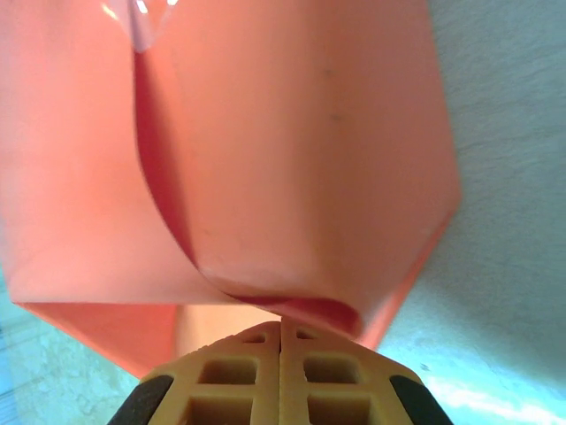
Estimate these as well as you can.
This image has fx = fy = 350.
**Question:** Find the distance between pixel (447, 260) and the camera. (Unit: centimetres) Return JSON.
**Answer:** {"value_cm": 9.5}

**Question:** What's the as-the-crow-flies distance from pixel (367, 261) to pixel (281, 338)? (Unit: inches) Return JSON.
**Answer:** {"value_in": 1.3}

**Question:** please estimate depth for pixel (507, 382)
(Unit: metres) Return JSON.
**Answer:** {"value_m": 0.090}

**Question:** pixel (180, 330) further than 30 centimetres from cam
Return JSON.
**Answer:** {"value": false}

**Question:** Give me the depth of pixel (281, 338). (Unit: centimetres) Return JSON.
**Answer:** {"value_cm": 7.9}

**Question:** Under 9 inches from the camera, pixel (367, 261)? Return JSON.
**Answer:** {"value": true}

